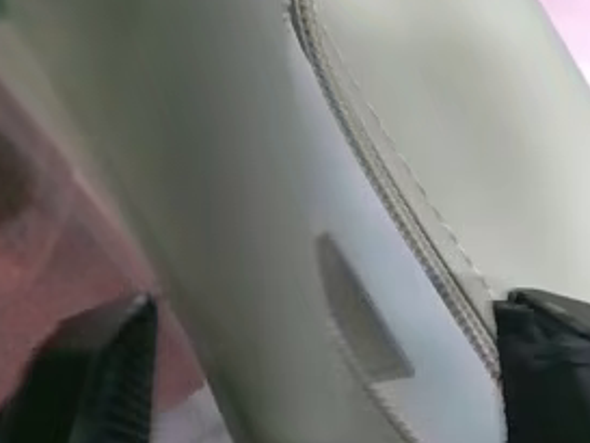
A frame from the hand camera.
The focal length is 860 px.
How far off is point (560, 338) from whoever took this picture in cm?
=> About 8.3 cm
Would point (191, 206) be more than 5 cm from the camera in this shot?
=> Yes
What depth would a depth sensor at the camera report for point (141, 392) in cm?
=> About 8.1 cm
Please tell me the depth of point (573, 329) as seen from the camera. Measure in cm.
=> About 8.3 cm
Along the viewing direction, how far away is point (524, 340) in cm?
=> About 8.7 cm
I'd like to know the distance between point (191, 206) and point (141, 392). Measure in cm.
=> About 1.9 cm
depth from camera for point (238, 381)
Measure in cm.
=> About 9.3 cm
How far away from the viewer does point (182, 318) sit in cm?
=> About 10.0 cm
